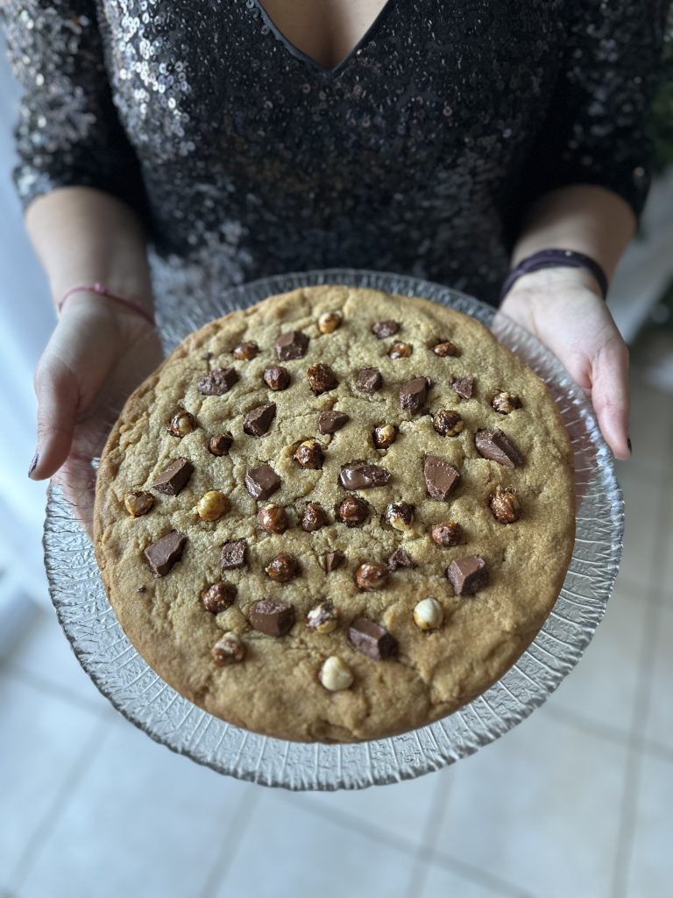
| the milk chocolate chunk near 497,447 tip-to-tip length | 1.2in. |
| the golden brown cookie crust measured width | 10.5in. |
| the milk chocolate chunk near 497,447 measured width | 0.7in. |
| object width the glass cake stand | 11.8in. |
